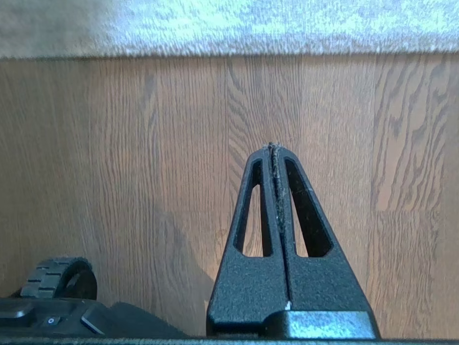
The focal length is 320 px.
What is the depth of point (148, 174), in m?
0.562
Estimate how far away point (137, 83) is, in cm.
54.1
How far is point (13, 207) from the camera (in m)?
0.580
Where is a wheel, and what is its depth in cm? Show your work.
Pixel: (61, 278)
Endpoints: (29, 277), (95, 279)
Span in the image = sqrt((95 - 29)^2 + (279 - 277)^2) = 66 px
Real span ≈ 10.2 cm
Depth = focal length * real span / span in the image = 320 * 10.2 / 66 = 49.5 cm
